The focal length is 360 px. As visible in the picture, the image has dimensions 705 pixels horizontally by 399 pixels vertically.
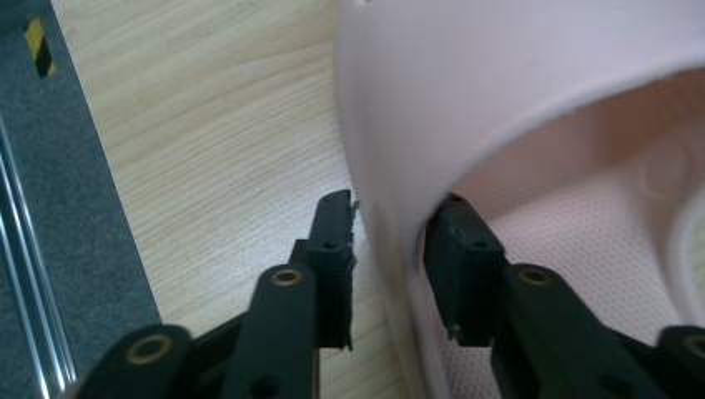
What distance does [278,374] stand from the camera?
0.159 ft

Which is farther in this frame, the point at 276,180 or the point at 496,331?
the point at 276,180

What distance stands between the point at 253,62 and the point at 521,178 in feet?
0.42

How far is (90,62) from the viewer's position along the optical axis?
0.593 feet

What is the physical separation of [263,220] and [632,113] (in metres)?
0.15

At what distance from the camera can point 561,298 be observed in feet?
0.21

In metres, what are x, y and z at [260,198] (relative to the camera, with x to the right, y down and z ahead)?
(-0.040, -0.001, 0.157)

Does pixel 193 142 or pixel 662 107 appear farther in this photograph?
pixel 193 142

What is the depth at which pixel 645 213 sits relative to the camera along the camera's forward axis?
0.13m

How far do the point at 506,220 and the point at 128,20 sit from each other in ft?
0.67

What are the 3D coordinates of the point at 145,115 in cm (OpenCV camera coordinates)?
(-9.9, -4.0, 17.1)

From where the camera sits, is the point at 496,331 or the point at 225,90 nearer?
the point at 496,331

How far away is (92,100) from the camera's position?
0.18m

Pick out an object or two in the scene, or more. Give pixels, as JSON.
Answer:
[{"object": "slipper", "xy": [517, 92]}]

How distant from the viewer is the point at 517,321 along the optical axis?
6.2 centimetres

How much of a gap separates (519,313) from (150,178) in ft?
0.53

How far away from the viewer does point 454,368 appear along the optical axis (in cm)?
11.4

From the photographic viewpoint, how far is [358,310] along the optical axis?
5.65 inches
